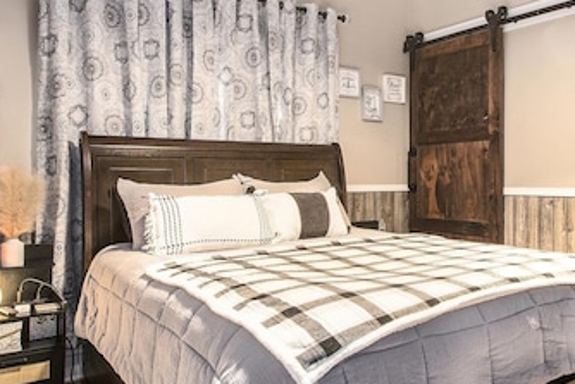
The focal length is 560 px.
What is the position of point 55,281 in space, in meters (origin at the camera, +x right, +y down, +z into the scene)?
(-1.16, 0.45, 3.13)

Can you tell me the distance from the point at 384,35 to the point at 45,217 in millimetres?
2721

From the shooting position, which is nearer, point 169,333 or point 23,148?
point 169,333

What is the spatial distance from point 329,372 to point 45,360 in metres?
1.91

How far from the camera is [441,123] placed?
13.7ft

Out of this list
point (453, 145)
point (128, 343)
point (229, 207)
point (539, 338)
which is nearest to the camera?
point (539, 338)

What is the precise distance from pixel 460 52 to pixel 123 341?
3.06 meters

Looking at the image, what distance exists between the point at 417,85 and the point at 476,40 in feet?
2.16

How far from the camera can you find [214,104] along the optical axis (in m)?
3.56

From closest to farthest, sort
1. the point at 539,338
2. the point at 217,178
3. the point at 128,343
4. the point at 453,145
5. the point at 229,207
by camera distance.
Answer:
1. the point at 539,338
2. the point at 128,343
3. the point at 229,207
4. the point at 217,178
5. the point at 453,145

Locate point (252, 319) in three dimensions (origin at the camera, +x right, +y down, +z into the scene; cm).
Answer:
(-8, 32, 146)

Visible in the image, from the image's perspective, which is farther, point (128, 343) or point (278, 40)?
point (278, 40)

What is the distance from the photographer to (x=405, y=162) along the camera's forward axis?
178 inches

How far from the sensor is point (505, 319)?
5.16 feet

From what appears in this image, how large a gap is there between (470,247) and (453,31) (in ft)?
7.30

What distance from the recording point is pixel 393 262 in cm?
214

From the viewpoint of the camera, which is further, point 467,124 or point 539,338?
point 467,124

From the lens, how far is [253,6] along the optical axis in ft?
12.0

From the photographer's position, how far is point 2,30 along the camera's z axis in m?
3.11

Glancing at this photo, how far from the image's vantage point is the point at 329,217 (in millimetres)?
3175

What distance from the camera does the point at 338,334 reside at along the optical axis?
4.36ft

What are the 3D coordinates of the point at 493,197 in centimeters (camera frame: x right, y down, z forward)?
(144, 4, 375)

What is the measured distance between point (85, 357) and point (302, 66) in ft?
7.13
